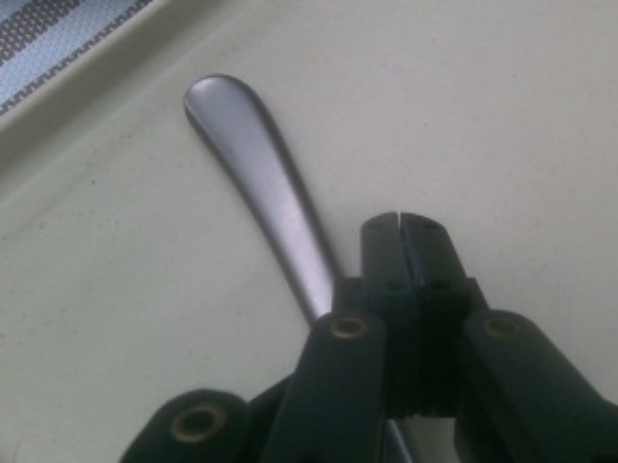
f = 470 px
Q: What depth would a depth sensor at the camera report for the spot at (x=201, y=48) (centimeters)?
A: 13.0 cm
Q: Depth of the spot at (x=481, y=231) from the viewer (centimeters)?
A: 11.2 cm
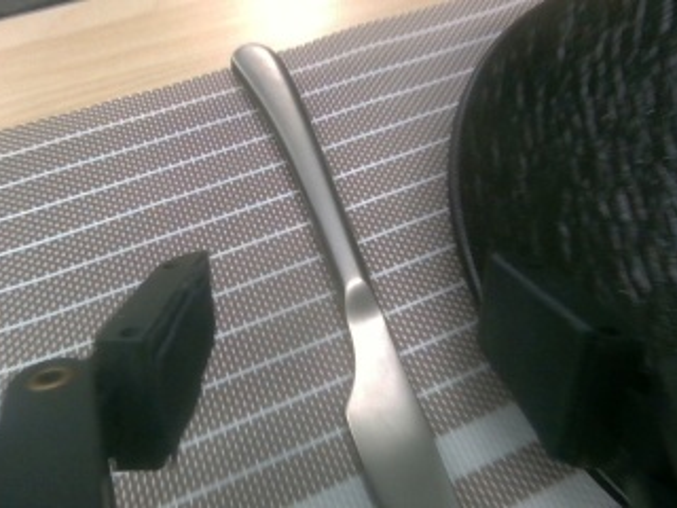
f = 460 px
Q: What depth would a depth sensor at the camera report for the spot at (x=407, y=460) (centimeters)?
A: 12.6 cm
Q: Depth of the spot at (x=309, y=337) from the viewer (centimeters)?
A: 13.8 cm
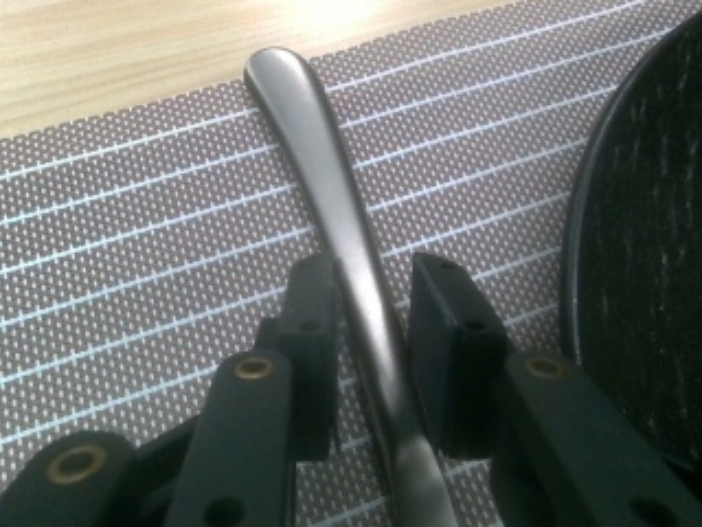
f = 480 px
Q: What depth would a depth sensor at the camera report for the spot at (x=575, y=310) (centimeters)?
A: 9.1 cm
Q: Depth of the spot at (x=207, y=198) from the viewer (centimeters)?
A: 11.8 cm
